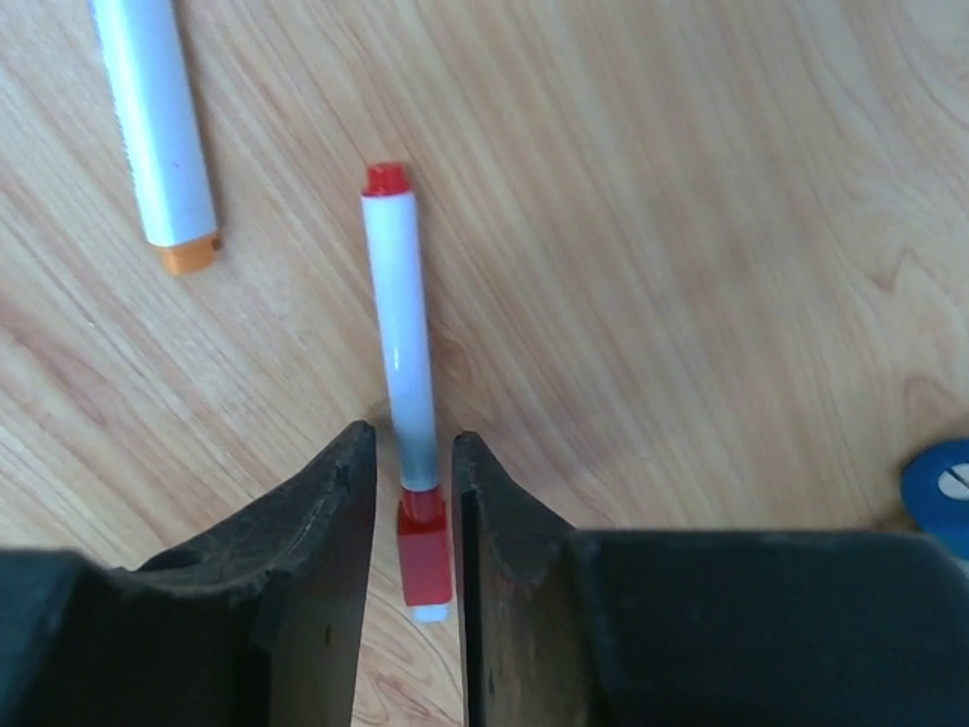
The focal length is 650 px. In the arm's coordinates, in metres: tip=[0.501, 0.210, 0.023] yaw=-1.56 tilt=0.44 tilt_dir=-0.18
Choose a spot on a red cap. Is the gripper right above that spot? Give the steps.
Red cap: pixel (423, 515)
Going straight down, the gripper lands at: (411, 438)
Offset right in the picture: about 0.002 m
Offset up in the picture: about -0.017 m
Picture right, in the arm's axes = (cos(yaw), sin(yaw)) = (cos(-1.56), sin(-1.56)) = (0.011, -1.000)
Picture up, in the arm's axes = (-sin(yaw), cos(yaw)) = (1.000, 0.011)
Move = offset right * picture right + offset up * picture up = 0.002 * (0.011, -1.000) + (-0.017) * (1.000, 0.011) = (-0.017, -0.002) m
New position = tip + move = (0.501, 0.210) + (-0.017, -0.002) = (0.484, 0.208) m
Distance to move = sqrt((-0.017)^2 + (-0.002)^2) = 0.017 m
Lined up (within 0.02 m)? 0.017 < 0.02, so yes
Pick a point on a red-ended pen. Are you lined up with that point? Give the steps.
Red-ended pen: pixel (388, 196)
Going straight down, the gripper lands at: (411, 438)
Offset right in the picture: about -0.003 m
Offset up in the picture: about 0.056 m
Picture right, in the arm's axes = (cos(yaw), sin(yaw)) = (cos(-1.56), sin(-1.56)) = (0.011, -1.000)
Picture up, in the arm's axes = (-sin(yaw), cos(yaw)) = (1.000, 0.011)
Move = offset right * picture right + offset up * picture up = -0.003 * (0.011, -1.000) + 0.056 * (1.000, 0.011) = (0.056, 0.004) m
New position = tip + move = (0.501, 0.210) + (0.056, 0.004) = (0.557, 0.214) m
Distance to move = sqrt(0.056^2 + 0.004^2) = 0.056 m
Lined up (within 0.02 m)? 0.056 >= 0.02, so no
